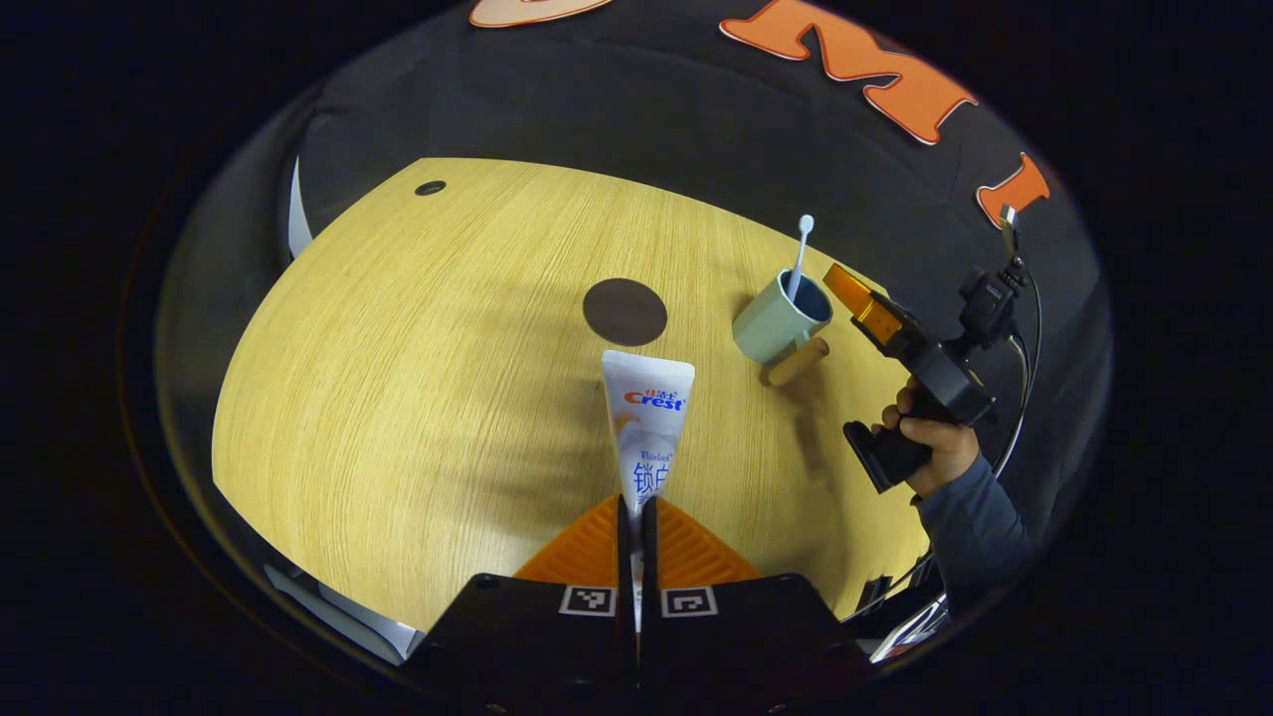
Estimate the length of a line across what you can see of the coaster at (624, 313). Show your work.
Actual span ≈ 8.9 cm
Edges: (583, 312), (666, 312)
Span in pixels = 666 - 583 = 83 px
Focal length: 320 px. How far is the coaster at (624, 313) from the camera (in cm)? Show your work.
Depth = focal length * actual span / span in pixels = 320 * 8.9 / 83 = 34.3 cm
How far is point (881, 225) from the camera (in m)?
0.433
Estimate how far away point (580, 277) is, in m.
0.333
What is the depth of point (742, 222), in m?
0.503
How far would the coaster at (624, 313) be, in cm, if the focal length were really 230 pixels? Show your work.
Depth = focal length * actual span / span in pixels = 230 * 8.9 / 83 = 24.7 cm
